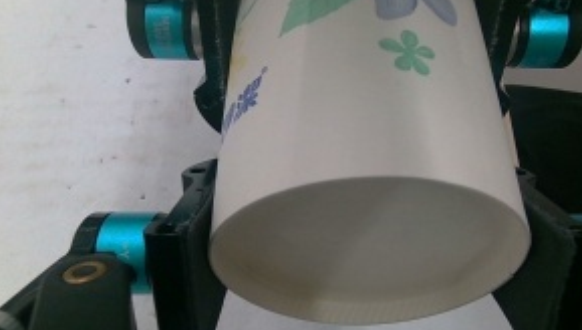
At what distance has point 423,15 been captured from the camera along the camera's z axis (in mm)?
64

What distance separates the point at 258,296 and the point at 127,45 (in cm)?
21.4

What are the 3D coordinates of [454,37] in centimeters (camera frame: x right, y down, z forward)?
(2.5, -1.9, 6.5)

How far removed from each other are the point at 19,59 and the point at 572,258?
28.1 centimetres

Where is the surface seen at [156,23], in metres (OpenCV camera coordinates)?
(-0.031, -0.032, 0.103)

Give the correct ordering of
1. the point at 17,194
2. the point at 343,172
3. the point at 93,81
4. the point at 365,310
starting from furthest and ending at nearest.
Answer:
1. the point at 93,81
2. the point at 17,194
3. the point at 365,310
4. the point at 343,172

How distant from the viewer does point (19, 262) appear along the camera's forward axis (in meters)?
0.209

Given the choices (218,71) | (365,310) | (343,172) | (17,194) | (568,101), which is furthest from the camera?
(568,101)

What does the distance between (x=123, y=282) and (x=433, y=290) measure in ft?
0.178

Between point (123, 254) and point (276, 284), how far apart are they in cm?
2.7

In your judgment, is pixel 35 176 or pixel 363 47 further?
pixel 35 176

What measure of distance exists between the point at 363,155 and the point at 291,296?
40 mm

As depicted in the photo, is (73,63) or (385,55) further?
(73,63)

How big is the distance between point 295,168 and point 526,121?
391 mm

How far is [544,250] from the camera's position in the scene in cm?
6.7

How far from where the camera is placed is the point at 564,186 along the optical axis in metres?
0.347

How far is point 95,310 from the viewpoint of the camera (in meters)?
0.060

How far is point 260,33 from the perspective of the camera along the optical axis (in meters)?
0.072

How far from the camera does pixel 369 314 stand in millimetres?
86

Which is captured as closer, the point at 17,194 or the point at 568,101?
the point at 17,194

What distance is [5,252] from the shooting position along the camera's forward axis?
8.31 inches

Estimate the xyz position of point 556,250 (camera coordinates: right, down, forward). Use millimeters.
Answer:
(41, 13, 64)

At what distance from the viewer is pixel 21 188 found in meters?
0.224
